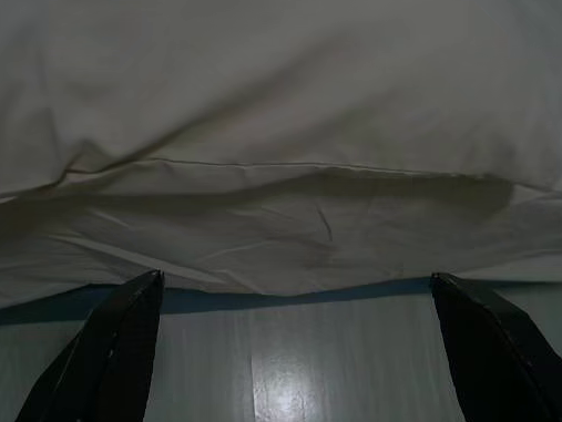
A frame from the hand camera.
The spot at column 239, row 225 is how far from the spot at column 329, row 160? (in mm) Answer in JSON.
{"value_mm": 120}
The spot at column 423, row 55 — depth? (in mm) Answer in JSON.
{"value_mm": 250}
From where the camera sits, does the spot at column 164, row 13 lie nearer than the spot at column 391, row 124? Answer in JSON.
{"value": true}
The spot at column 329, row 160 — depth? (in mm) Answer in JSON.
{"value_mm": 273}
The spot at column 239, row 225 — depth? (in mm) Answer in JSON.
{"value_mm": 366}
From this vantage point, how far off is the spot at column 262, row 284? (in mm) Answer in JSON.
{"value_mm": 475}
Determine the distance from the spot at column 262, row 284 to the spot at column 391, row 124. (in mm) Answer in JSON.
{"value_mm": 259}
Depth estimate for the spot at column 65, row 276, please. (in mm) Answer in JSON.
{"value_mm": 430}
